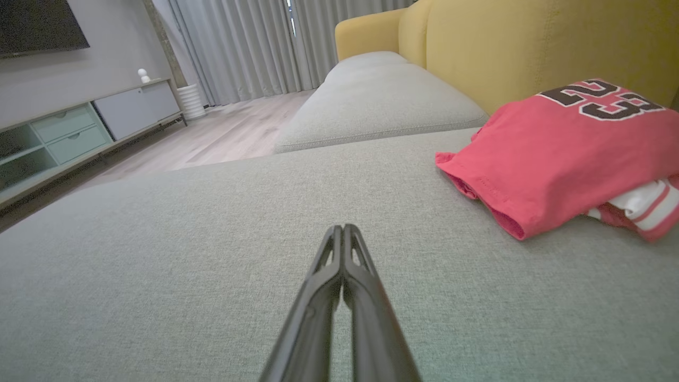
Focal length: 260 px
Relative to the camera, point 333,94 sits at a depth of 0.891 m.
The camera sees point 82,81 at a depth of 2.058 m.
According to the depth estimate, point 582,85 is 0.274 m from the camera.
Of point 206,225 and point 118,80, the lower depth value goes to point 206,225.
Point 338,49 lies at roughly 2.528 m from the camera.
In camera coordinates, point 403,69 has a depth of 1.128 m.
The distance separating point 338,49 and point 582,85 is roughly 2.692 m.
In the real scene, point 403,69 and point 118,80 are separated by 2.754 m, point to point.
